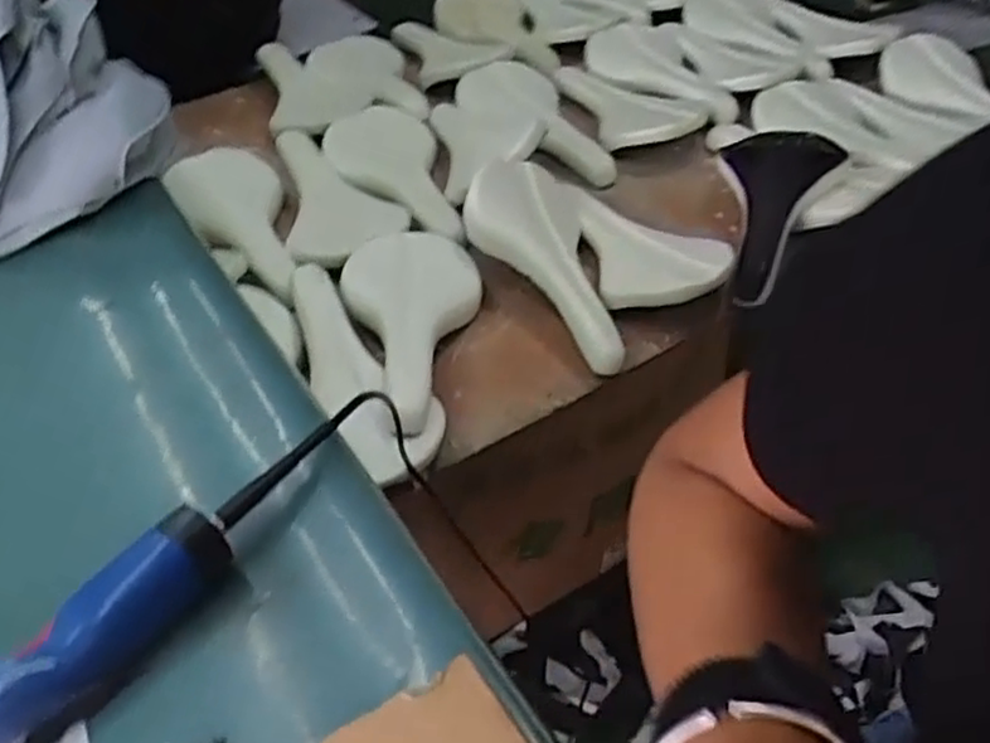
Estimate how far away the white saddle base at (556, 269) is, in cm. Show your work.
Edge pixels: (500, 160), (599, 375)
Actual size: about 23.6 cm
Size in the image = sqrt((599 - 500)^2 + (375 - 160)^2) = 237 px
Focal length: about 880 px
Depth = focal length * actual size / size in the image = 880 * 23.6 / 237 = 87.6 cm
